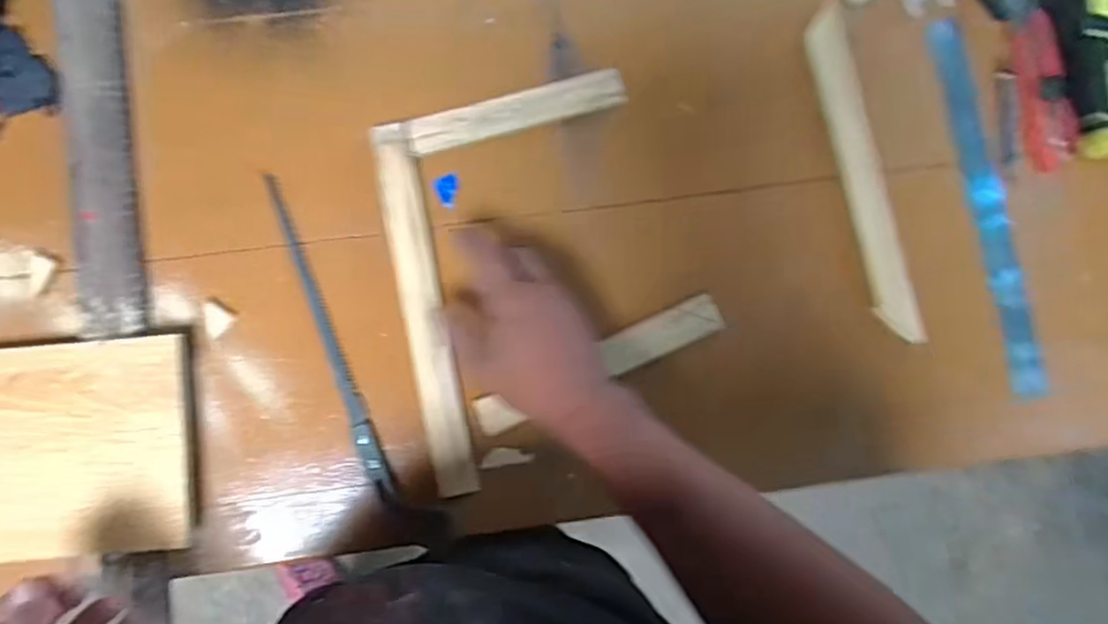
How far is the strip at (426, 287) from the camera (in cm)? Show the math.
Endpoints: (388, 124), (459, 495)
Physical size ≈ 30.0 cm
Size in the image = √((459 − 388)² + (495 − 124)²) = 378 px
Focal length ≈ 680 px
Depth = focal length × physical size / size in the image = 680 × 30.0 / 378 = 54.0 cm
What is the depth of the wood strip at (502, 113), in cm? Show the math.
Endpoints: (409, 139), (624, 83)
Physical size ≈ 18.2 cm
Size in the image = √((624 − 409)² + (139 − 83)²) = 222 px
Depth = focal length × physical size / size in the image = 680 × 18.2 / 222 = 55.7 cm
